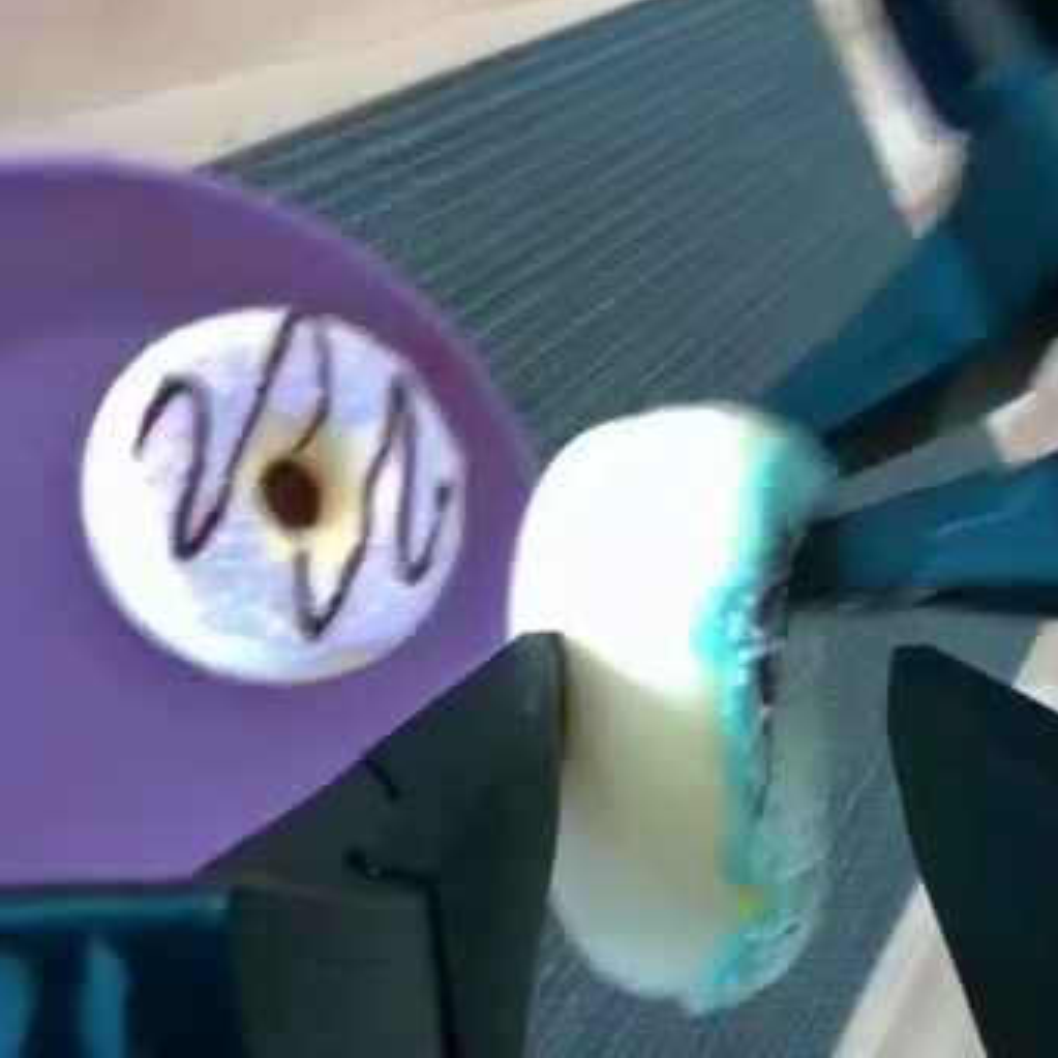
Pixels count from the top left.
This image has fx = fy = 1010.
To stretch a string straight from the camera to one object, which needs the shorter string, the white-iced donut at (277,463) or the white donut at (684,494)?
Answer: the white donut
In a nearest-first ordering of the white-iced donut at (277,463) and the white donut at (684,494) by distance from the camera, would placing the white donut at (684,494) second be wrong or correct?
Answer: wrong
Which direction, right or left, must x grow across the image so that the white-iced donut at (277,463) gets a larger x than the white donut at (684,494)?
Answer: left
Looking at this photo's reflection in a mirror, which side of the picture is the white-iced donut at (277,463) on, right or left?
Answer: right
